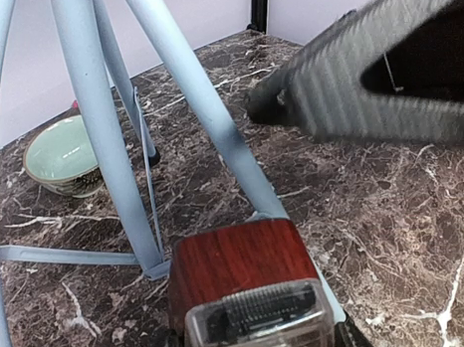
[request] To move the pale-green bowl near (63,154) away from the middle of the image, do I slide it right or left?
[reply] left
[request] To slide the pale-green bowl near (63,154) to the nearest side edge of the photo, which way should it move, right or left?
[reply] left
